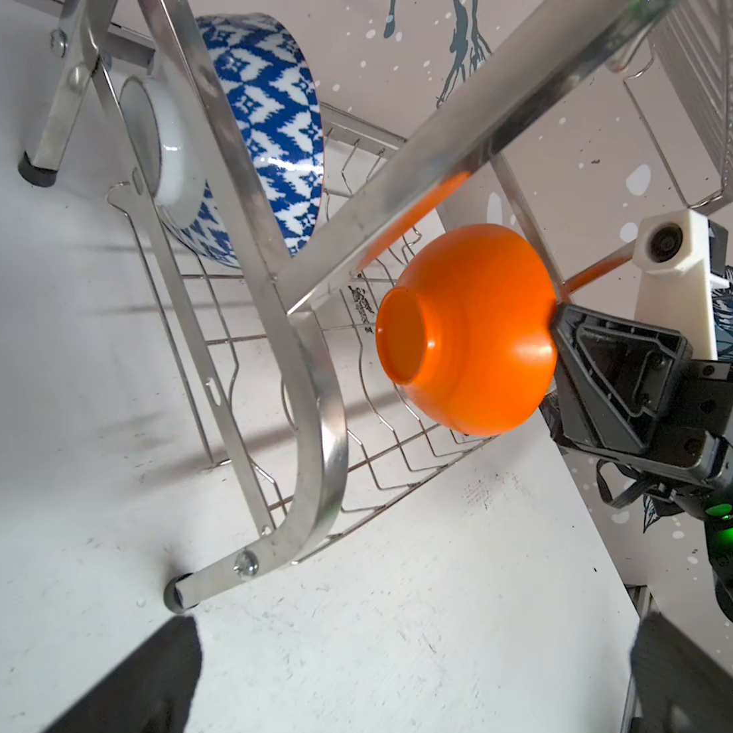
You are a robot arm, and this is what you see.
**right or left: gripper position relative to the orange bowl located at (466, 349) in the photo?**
left

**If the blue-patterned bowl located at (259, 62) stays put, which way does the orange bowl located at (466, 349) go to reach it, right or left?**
left

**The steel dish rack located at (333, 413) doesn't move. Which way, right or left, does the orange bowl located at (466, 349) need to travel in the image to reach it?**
left

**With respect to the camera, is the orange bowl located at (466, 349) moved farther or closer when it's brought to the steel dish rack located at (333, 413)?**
closer

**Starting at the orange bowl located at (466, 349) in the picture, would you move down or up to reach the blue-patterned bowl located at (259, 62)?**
up

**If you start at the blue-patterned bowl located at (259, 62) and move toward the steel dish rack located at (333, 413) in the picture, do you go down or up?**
down

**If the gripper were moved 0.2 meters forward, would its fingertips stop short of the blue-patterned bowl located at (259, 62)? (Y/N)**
N

